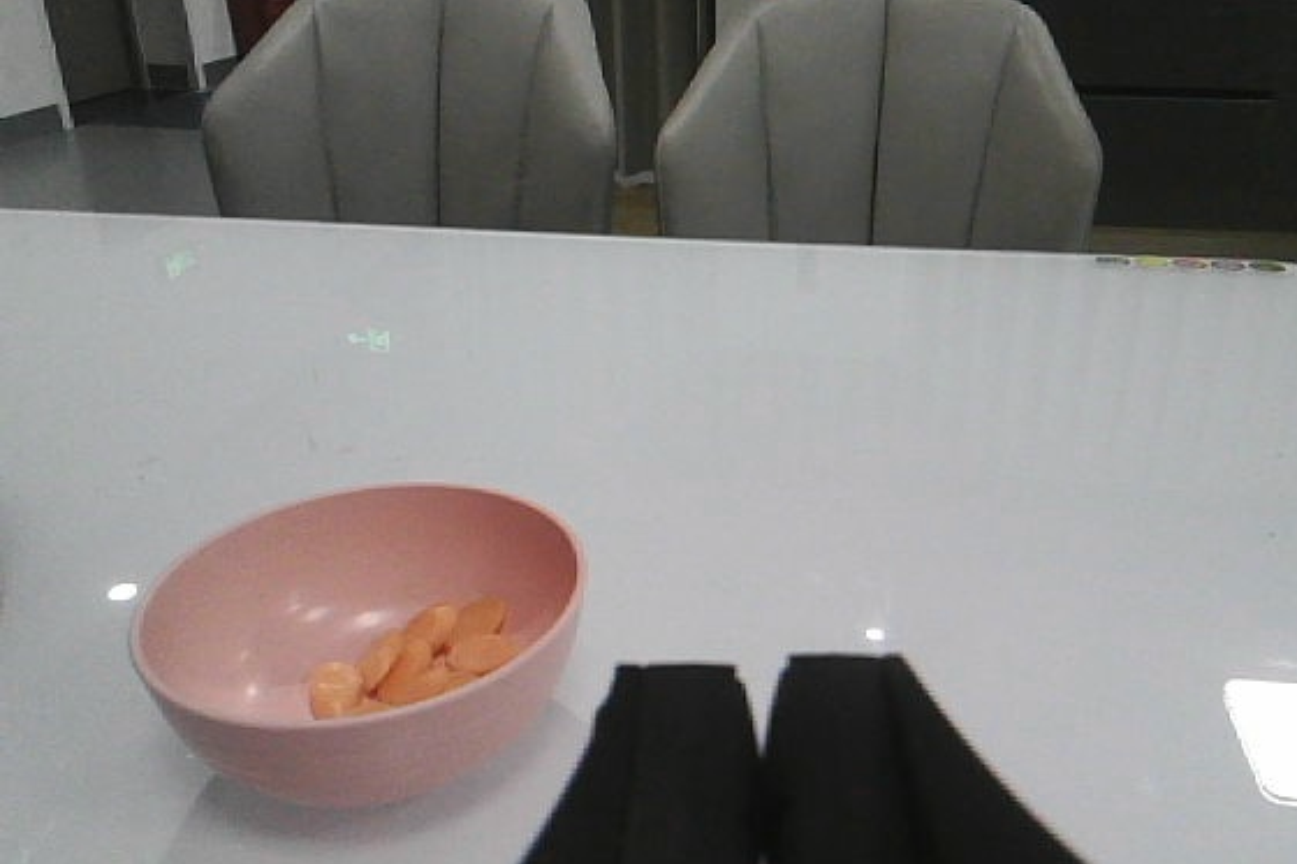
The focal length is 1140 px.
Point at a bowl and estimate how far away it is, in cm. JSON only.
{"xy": [302, 587], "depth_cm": 39.6}
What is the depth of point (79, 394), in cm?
62.6
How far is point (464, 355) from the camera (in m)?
0.69
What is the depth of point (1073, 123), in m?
1.19
